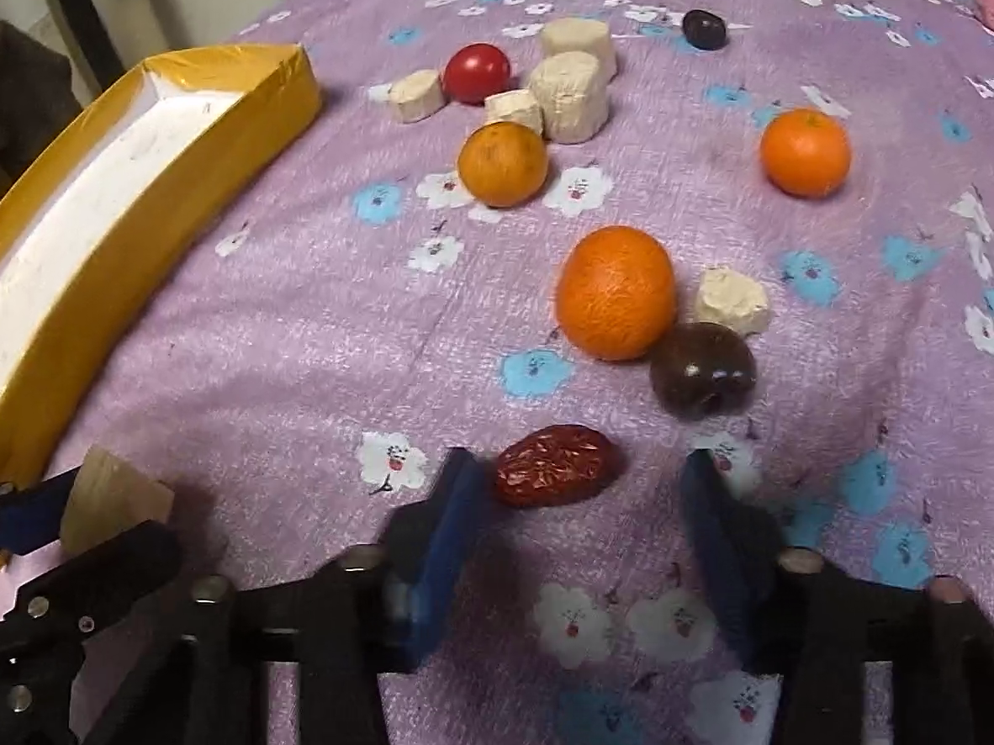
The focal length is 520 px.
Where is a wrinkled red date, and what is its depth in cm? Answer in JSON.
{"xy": [558, 477], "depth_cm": 11.5}
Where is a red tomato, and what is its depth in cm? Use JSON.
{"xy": [478, 73], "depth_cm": 21.2}
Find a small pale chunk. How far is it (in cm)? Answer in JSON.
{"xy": [735, 300], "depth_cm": 13.9}
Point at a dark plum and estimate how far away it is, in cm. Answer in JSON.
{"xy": [701, 367], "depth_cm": 12.2}
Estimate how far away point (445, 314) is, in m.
0.157
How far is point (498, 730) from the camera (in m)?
0.089
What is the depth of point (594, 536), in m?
0.116
